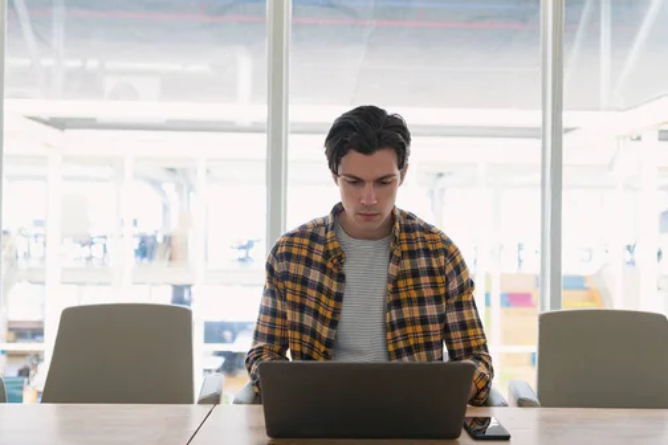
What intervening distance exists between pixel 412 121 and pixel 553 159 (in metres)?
0.69

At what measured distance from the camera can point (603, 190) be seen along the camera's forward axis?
152 inches

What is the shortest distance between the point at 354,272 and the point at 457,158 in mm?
1727

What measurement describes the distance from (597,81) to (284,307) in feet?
7.58

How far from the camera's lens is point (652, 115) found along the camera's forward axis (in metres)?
3.85

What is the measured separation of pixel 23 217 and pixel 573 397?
2.63 m

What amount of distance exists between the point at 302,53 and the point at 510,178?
117 cm

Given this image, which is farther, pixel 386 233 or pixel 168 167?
pixel 168 167

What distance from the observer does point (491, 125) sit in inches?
154

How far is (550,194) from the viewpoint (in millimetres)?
3723

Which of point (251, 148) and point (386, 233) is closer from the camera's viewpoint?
point (386, 233)

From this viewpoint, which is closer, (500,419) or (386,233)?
(500,419)

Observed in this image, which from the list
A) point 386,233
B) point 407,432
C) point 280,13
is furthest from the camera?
point 280,13

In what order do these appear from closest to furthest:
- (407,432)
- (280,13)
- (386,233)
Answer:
(407,432)
(386,233)
(280,13)

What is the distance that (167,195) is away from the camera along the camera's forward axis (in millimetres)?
3824

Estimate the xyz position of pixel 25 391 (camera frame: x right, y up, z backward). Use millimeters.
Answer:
(-1446, -793, -3793)

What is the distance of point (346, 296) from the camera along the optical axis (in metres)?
2.29

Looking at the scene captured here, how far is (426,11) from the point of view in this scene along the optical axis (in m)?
3.80

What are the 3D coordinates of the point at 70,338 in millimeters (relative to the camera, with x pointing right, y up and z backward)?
(-837, -369, -2565)

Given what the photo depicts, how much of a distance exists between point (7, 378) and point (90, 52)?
1570mm

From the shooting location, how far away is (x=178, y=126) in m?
3.83

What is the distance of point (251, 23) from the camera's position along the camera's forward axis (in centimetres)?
379

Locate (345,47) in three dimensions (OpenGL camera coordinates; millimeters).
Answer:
(54, 842, -3815)
